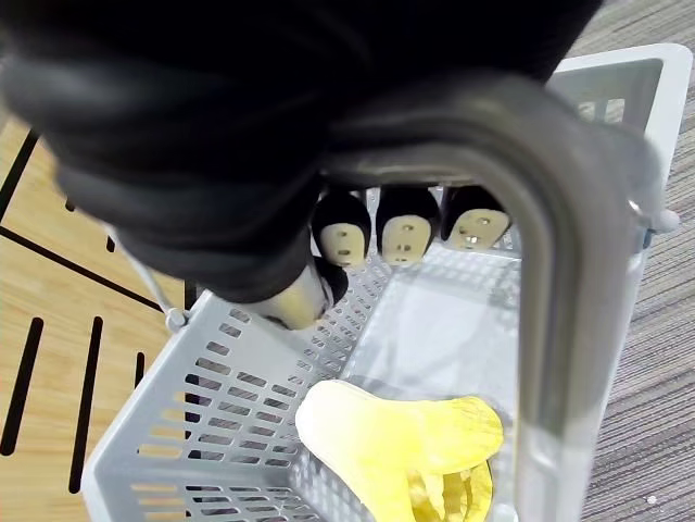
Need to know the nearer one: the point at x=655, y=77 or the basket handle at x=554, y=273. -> The basket handle at x=554, y=273.
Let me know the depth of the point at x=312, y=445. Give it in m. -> 0.296 metres.
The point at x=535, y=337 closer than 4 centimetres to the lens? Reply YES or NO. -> NO.
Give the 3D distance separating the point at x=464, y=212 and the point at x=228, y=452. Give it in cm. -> 28.0 centimetres.
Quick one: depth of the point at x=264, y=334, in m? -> 0.277 metres.
